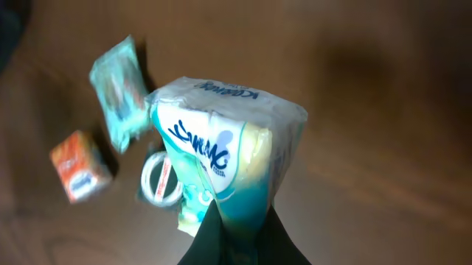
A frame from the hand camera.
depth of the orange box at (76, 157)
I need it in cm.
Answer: 29.2 cm, roughly.
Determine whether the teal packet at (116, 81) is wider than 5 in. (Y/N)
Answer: N
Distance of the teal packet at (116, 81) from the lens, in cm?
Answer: About 28.8 cm from the camera.
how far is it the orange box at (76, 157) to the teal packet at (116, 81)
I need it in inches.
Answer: It comes to 4.2 in.
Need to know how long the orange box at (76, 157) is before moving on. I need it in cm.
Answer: It comes to about 7.5 cm.
